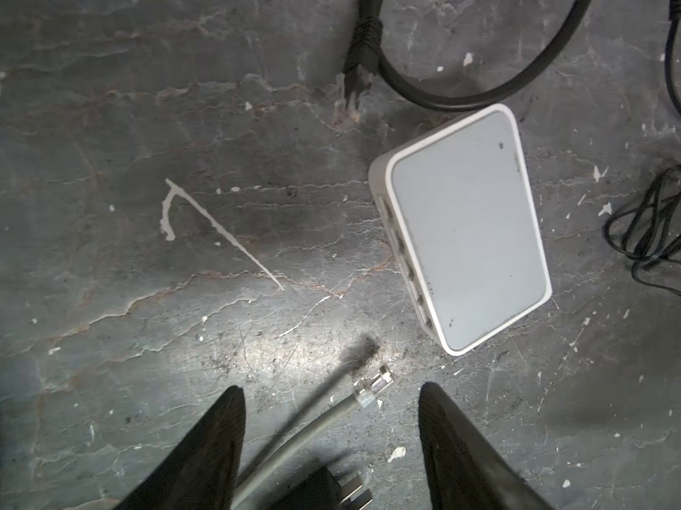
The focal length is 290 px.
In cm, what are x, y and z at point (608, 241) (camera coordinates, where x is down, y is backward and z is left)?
(-0.9, -19.0, -17.3)

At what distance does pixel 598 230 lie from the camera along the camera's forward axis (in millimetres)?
192

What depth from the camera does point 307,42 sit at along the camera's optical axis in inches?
4.84

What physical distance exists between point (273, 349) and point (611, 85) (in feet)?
0.793

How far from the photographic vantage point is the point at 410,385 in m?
0.179

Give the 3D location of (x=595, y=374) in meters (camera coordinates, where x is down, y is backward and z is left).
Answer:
(0.082, -0.221, -0.189)

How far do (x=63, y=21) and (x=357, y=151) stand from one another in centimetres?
12.4

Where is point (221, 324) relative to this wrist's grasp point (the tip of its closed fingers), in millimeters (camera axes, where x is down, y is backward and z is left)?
(-15, -44, 55)

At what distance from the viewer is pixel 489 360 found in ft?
0.626

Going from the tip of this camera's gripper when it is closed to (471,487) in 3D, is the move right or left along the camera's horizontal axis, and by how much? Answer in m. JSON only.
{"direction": "right", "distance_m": 0.032}

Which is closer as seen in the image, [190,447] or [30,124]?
[190,447]

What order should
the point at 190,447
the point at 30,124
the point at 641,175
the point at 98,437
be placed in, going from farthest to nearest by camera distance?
1. the point at 641,175
2. the point at 98,437
3. the point at 30,124
4. the point at 190,447

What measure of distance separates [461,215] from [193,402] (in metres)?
0.158

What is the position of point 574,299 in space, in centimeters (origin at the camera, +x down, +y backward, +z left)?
(2.8, -19.9, -15.8)

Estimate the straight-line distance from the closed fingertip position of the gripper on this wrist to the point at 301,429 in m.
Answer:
0.085

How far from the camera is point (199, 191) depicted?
0.125m

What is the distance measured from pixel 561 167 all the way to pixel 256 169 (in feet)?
0.581

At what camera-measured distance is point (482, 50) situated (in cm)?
14.5

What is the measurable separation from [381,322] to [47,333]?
15.7cm

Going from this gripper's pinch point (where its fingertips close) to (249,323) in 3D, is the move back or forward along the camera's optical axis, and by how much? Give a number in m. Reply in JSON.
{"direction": "forward", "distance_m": 0.048}

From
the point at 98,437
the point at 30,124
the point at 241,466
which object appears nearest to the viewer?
the point at 30,124

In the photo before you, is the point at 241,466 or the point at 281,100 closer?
the point at 281,100

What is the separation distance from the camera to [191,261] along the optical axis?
13.0cm

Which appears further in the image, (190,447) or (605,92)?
(605,92)

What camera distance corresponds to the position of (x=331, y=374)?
163mm

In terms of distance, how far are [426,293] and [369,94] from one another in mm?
94

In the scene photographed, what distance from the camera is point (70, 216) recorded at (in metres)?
0.114
